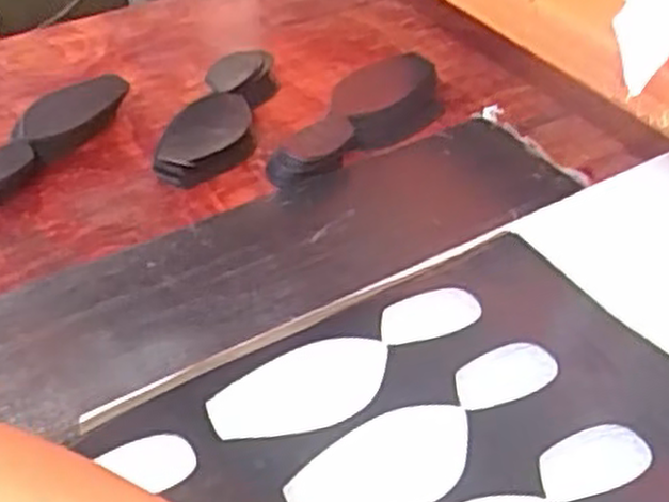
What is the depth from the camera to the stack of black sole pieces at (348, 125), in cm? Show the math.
Opposite edges: (268, 159), (438, 85)
True size across the line of sight ≈ 16.2 cm
Apparent size = √((438 - 268)² + (159 - 85)²) = 185 px
Focal length ≈ 850 px
Distance = focal length × true size / apparent size = 850 × 16.2 / 185 = 74.4 cm
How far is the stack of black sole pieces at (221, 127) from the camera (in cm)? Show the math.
Opposite edges: (270, 54), (174, 185)
True size across the line of sight ≈ 14.4 cm
Apparent size = √((270 - 174)² + (185 - 54)²) = 162 px
Distance = focal length × true size / apparent size = 850 × 14.4 / 162 = 75.6 cm
